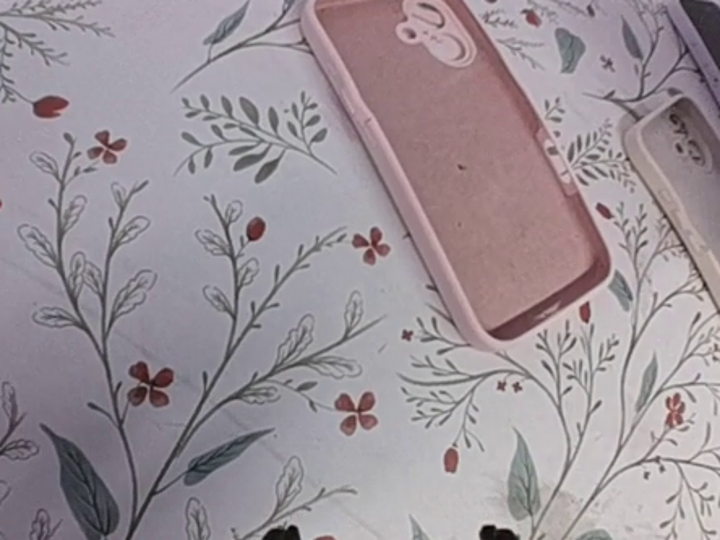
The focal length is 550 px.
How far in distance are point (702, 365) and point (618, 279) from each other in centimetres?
6.6

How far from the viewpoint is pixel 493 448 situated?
0.18 metres

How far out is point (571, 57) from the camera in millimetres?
249

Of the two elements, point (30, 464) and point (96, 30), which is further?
point (96, 30)

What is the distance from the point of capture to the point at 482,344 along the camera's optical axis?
178 millimetres

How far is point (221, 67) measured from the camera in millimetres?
182

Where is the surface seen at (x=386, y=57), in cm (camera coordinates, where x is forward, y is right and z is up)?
(20.3, 1.0, 8.2)

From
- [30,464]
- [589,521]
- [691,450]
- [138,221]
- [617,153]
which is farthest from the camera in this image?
[617,153]

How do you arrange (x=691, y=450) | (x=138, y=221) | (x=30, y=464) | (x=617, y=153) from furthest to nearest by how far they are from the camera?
(x=617, y=153), (x=691, y=450), (x=138, y=221), (x=30, y=464)

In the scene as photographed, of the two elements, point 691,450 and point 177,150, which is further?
point 691,450

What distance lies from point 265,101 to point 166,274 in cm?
7.0

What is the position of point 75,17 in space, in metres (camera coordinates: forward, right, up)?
(0.169, -0.104, 0.091)

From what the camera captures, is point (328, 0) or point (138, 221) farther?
point (328, 0)

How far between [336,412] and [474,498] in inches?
2.19

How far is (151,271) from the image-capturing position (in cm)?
15.7

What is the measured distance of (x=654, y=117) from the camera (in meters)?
0.25

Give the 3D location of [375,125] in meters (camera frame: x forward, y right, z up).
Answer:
(0.183, 0.005, 0.049)

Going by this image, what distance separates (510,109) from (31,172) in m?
0.18

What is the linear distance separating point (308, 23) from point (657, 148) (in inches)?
7.09

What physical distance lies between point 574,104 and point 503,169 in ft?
0.22

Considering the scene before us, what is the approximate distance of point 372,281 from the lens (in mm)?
179

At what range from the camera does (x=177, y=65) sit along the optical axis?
17.7cm

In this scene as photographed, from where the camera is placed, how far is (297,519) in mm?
151
